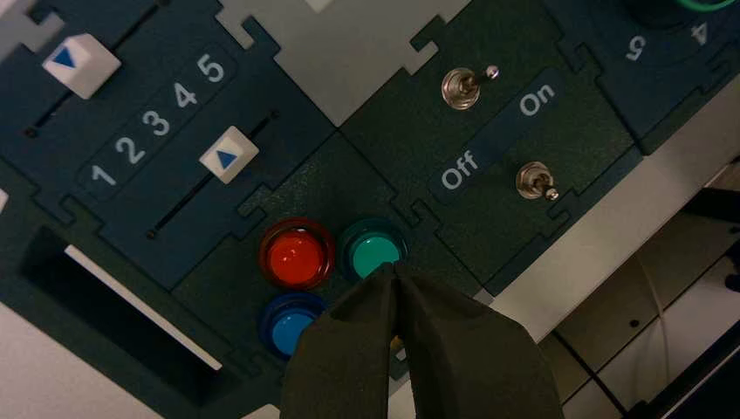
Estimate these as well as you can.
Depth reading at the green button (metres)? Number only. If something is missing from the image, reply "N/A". 0.159
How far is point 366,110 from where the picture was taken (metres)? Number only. 0.157
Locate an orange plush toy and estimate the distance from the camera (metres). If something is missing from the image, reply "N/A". N/A
